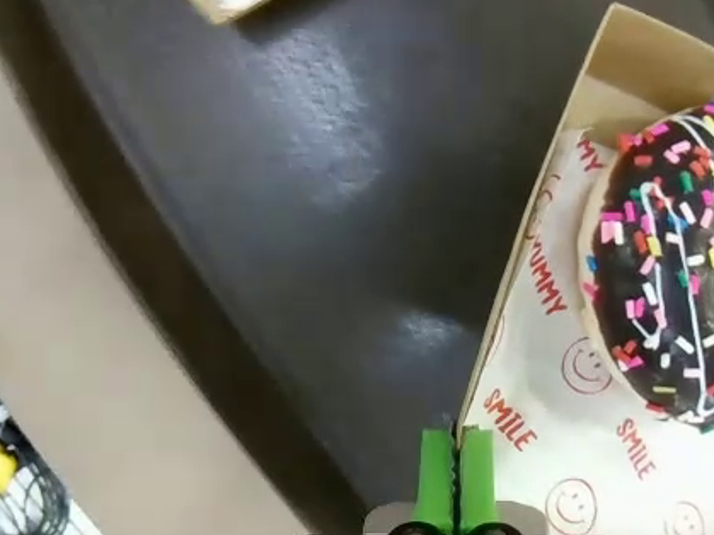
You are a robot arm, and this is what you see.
Q1. closer one? point (385, 452) / point (109, 50)
A1. Point (109, 50)

Q2. How much distance separates the camera from point (80, 326)?
A2. 479 mm

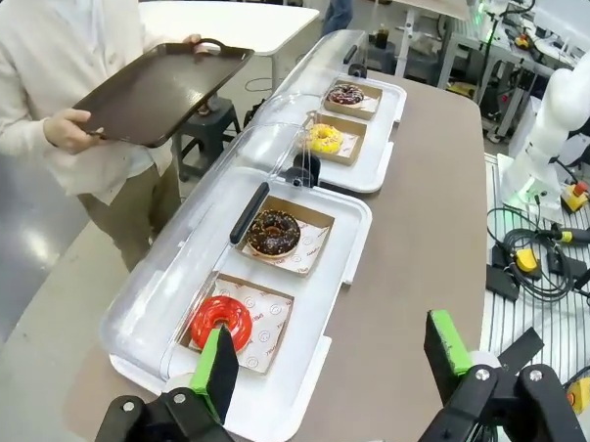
Q3. closer one? the dark serving tray at (162, 90) / the sprinkled chocolate donut at (346, 93)
A3. The dark serving tray

Q4. How much distance separates the camera from the yellow donut at (325, 139)?
A4. 757 mm

